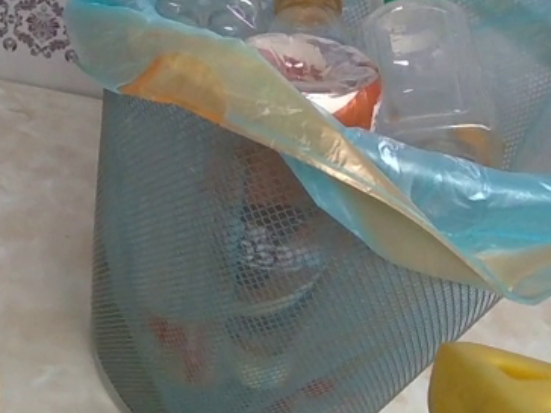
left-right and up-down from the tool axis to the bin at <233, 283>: right 0.9 centimeters, then down 7.8 centimeters
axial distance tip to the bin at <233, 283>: 12.0 centimeters
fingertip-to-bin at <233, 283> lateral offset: right 0.9 centimeters
